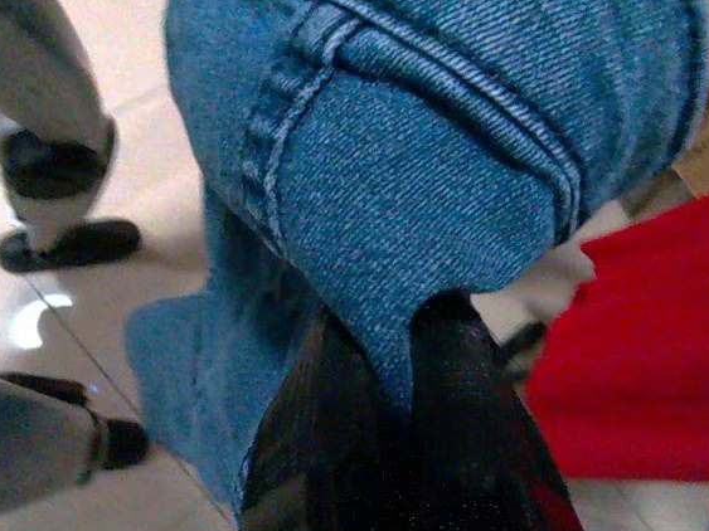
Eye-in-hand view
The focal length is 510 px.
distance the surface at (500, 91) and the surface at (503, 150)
~0.9 centimeters
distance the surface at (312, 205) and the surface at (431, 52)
~2.8 centimeters
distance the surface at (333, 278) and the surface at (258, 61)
~4.0 centimeters
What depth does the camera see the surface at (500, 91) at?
~7.4 centimeters
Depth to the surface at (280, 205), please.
~8.0 centimeters
